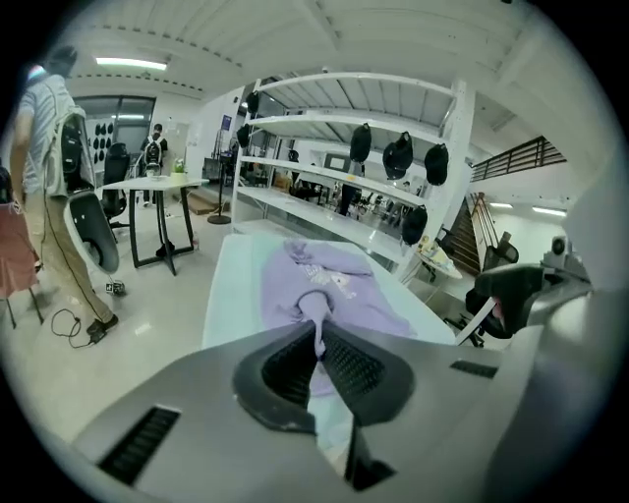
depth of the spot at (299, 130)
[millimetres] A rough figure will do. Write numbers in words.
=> One thousand three hundred thirty-seven millimetres.
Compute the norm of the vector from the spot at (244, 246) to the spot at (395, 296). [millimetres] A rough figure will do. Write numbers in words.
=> Five hundred forty-six millimetres.
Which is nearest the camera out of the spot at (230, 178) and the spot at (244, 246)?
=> The spot at (244, 246).
